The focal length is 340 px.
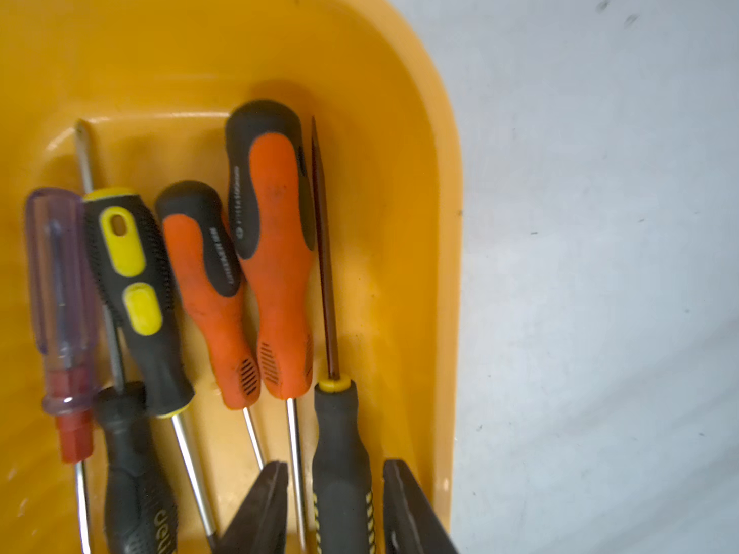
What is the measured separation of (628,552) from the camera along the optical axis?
0.186 meters

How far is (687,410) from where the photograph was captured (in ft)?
0.582

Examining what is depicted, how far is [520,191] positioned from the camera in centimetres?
15.3

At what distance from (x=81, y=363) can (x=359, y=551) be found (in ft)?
0.437

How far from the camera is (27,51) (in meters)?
0.091

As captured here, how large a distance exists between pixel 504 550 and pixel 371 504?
8.8 cm

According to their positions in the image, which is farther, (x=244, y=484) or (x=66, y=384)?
(x=244, y=484)

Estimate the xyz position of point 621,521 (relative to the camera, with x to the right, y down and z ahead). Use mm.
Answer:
(126, 115, 183)

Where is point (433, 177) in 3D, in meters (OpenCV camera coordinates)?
(0.016, -0.023, 0.088)

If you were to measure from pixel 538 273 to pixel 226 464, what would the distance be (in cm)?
16.3

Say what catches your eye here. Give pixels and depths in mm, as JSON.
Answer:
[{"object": "yellow box", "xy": [440, 193], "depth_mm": 85}, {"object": "black-and-yellow screwdriver", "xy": [342, 456], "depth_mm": 134}]

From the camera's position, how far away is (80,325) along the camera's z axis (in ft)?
0.404

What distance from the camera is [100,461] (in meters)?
0.141

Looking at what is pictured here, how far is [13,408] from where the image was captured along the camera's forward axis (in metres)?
0.116

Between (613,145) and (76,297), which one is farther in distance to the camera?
(613,145)

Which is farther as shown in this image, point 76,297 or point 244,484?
point 244,484

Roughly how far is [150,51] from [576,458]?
0.773 ft

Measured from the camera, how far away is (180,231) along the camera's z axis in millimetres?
111
